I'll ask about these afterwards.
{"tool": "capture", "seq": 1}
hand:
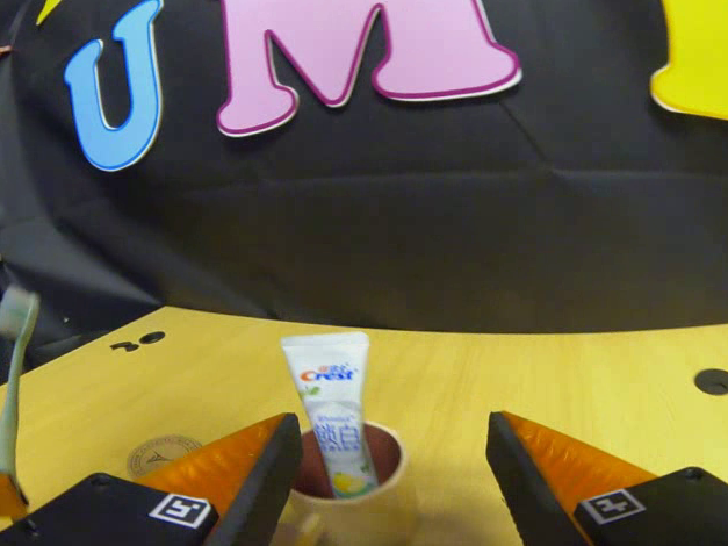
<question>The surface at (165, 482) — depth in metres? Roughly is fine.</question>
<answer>0.09 metres</answer>
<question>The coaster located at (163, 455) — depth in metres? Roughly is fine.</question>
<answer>0.31 metres</answer>
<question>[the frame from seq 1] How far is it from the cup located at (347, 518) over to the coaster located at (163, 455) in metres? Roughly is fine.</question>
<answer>0.26 metres</answer>
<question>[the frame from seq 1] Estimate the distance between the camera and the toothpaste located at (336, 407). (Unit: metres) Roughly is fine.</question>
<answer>0.18 metres</answer>
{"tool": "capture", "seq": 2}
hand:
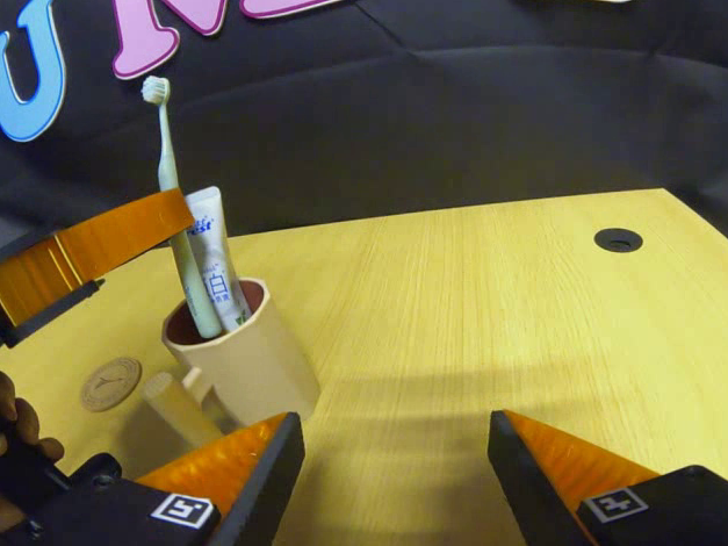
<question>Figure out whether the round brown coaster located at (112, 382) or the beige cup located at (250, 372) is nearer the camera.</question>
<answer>the beige cup</answer>
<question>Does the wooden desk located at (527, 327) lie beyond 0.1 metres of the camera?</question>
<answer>yes</answer>
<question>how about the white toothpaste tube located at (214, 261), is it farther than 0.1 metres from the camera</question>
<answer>yes</answer>
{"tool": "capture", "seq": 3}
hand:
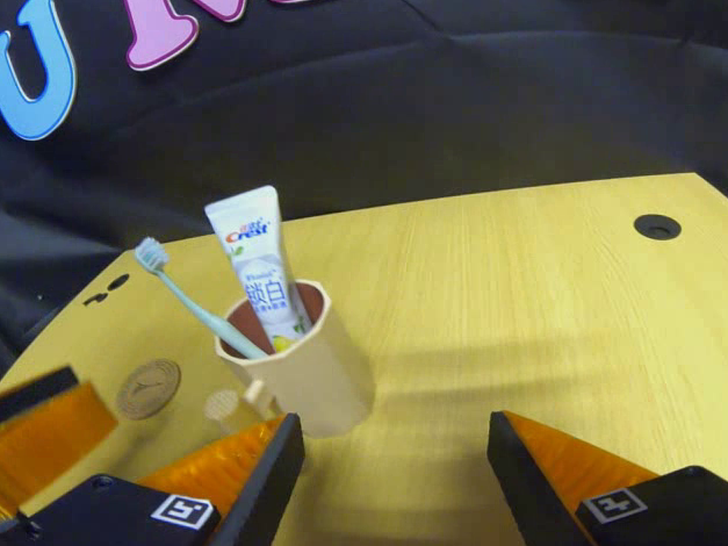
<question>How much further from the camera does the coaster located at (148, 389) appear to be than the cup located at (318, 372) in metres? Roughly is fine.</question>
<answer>0.13 metres</answer>
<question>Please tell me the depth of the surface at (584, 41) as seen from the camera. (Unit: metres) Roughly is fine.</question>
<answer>0.28 metres</answer>
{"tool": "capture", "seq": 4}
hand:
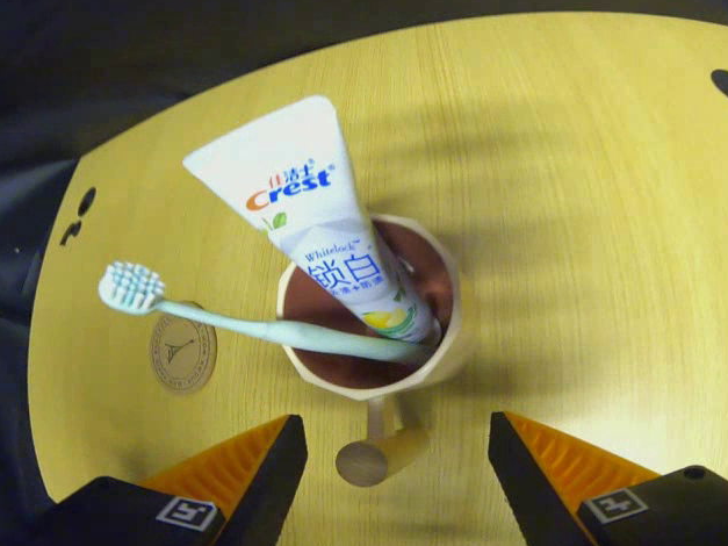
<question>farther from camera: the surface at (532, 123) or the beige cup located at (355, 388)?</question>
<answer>the surface at (532, 123)</answer>
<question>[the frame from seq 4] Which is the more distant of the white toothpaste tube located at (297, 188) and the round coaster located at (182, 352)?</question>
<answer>the round coaster</answer>
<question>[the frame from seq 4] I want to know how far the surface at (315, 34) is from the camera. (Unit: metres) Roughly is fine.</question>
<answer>0.32 metres</answer>
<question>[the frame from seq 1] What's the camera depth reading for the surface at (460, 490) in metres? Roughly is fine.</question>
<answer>0.24 metres</answer>
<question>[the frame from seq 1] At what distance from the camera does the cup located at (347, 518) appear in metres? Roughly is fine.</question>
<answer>0.16 metres</answer>
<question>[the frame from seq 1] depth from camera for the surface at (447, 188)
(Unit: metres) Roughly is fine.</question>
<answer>0.39 metres</answer>
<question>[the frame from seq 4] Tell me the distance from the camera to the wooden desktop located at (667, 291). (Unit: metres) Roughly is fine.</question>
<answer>0.17 metres</answer>
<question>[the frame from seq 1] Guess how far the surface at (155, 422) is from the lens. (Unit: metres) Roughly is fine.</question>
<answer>0.37 metres</answer>
